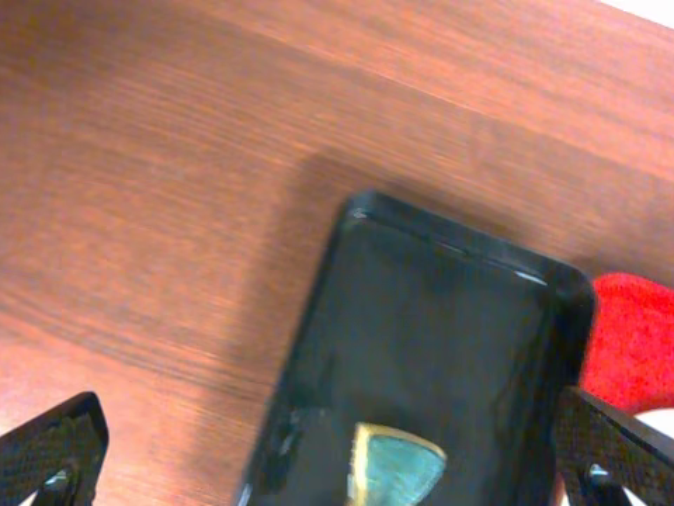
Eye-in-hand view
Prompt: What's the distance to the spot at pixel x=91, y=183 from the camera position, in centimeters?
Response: 32.6 centimeters or so.

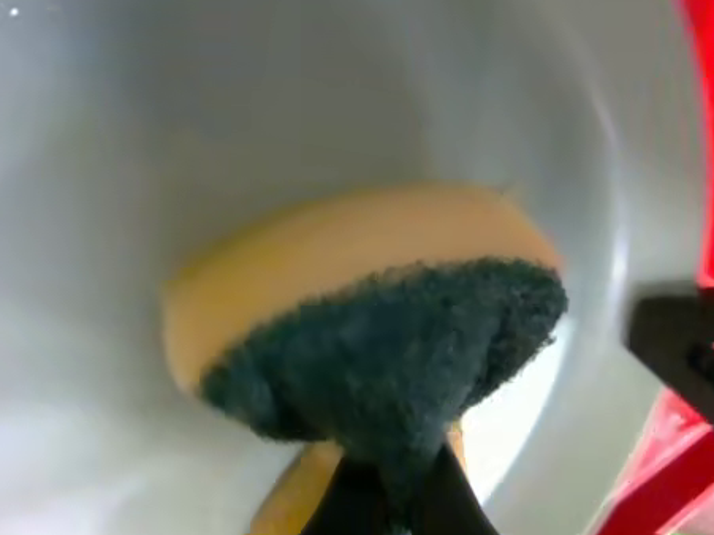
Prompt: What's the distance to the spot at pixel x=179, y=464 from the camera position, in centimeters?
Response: 9.4 centimeters or so.

